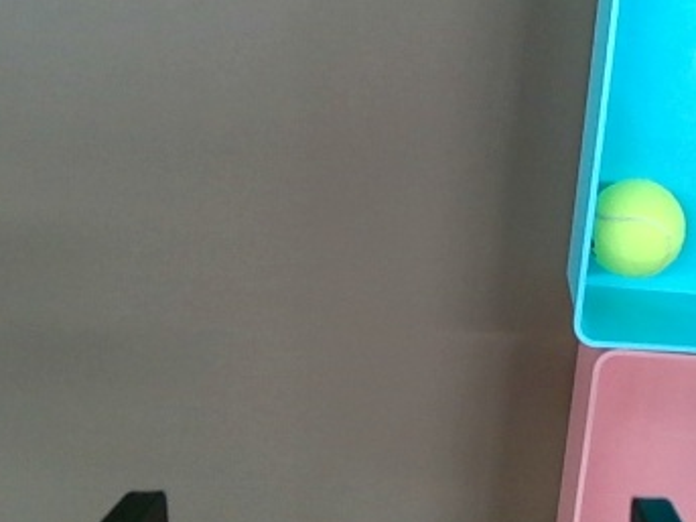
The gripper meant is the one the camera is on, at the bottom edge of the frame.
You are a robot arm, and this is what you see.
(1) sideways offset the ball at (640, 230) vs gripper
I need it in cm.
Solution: 13.0 cm right
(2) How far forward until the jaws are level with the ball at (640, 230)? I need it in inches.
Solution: 13.4 in
